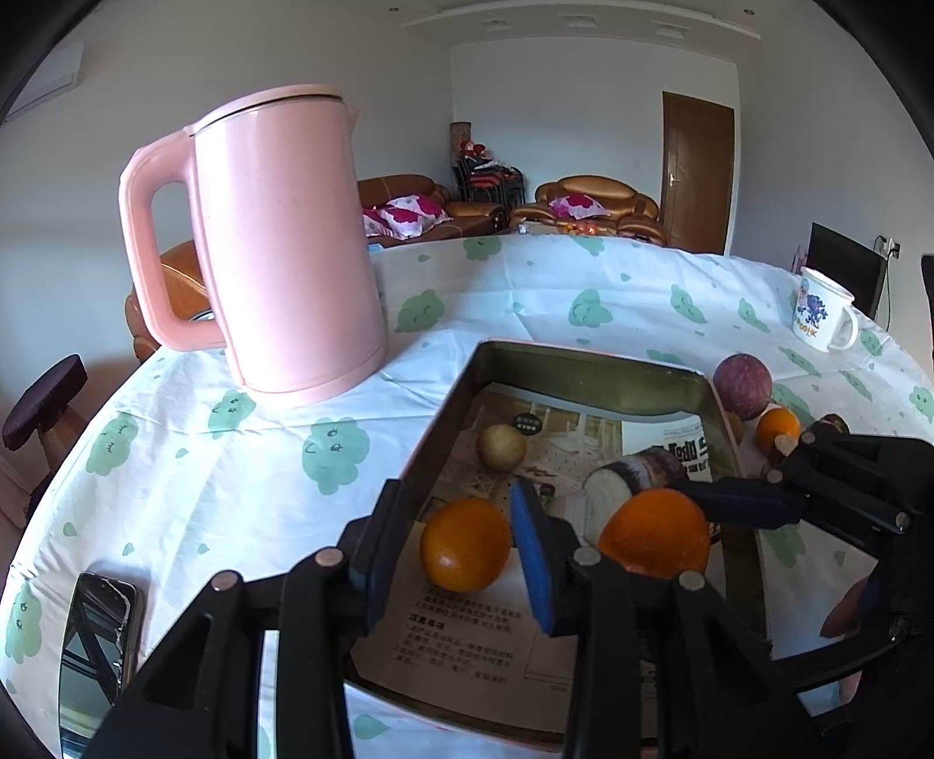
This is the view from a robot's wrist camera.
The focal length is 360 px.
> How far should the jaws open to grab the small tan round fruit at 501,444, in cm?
Looks like 2.6 centimetres.
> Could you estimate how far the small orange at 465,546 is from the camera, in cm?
About 12.3 centimetres from the camera.
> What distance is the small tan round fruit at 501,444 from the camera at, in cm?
Somewhere near 18.2 centimetres.
